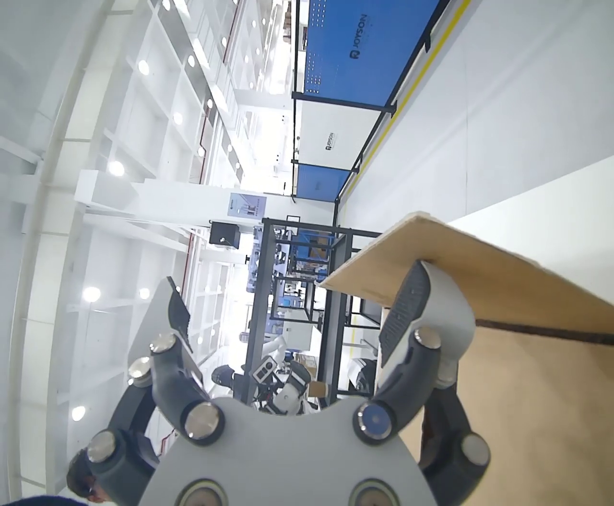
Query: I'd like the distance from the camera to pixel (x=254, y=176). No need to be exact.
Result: 5.5 metres.
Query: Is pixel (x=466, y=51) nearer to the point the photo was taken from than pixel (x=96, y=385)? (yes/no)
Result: Yes.
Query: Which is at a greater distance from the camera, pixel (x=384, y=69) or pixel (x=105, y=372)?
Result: Pixel (x=105, y=372).
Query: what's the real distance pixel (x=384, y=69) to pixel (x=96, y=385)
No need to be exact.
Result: 5.6 metres.
